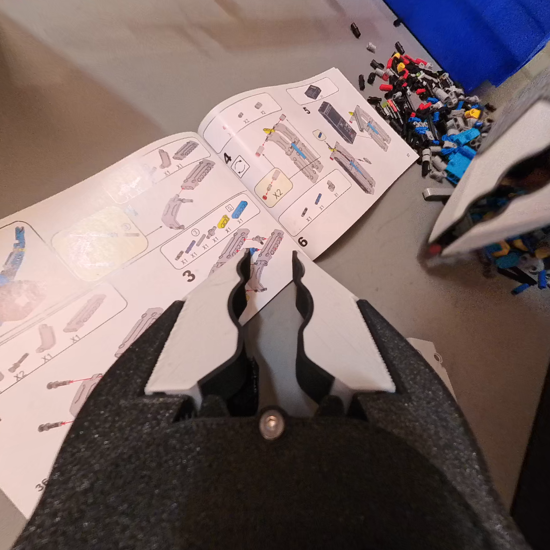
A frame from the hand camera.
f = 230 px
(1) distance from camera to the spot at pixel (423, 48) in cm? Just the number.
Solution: 31.4
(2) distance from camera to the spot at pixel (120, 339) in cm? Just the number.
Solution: 11.9
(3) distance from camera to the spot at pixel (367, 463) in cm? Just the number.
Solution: 4.6
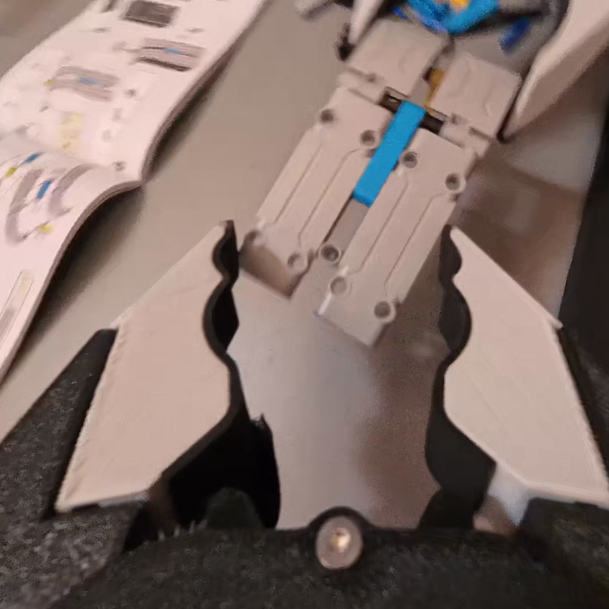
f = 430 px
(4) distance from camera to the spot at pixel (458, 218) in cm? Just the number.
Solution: 20.9
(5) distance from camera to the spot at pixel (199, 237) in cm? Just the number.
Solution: 23.8
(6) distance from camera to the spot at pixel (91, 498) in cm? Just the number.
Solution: 6.6
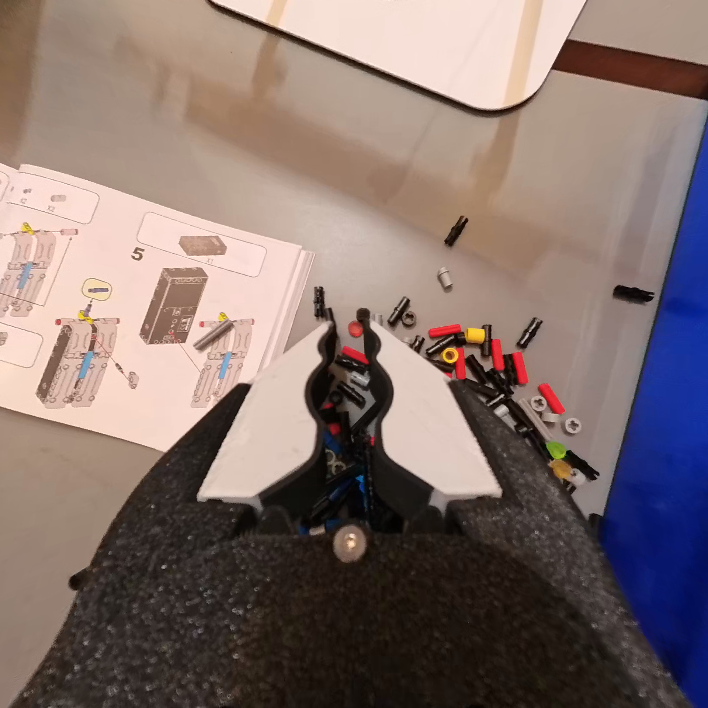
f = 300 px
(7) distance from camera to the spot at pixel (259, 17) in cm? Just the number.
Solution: 18.0
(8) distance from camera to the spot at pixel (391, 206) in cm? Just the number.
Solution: 16.6
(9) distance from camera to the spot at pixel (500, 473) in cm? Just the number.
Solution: 6.7
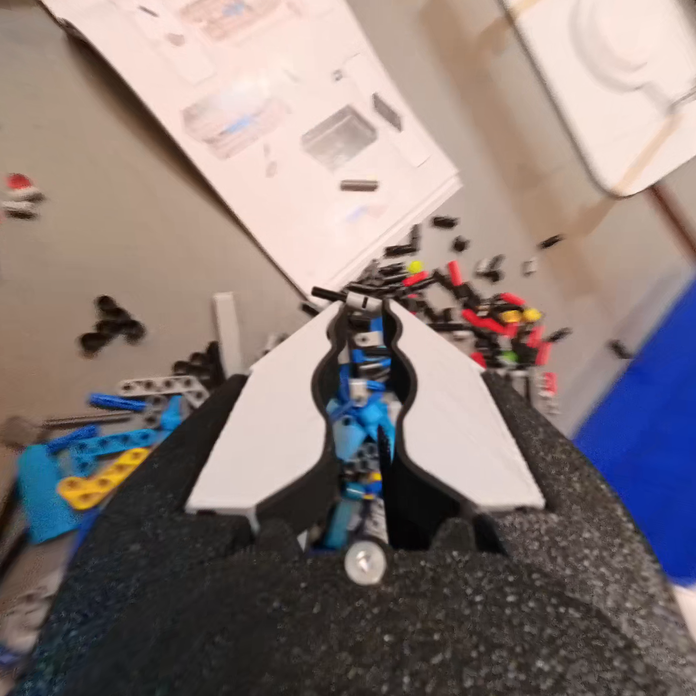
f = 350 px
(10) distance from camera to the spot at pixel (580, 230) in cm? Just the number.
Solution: 24.2
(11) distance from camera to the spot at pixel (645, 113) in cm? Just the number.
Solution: 26.0
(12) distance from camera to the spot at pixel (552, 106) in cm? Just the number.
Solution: 24.4
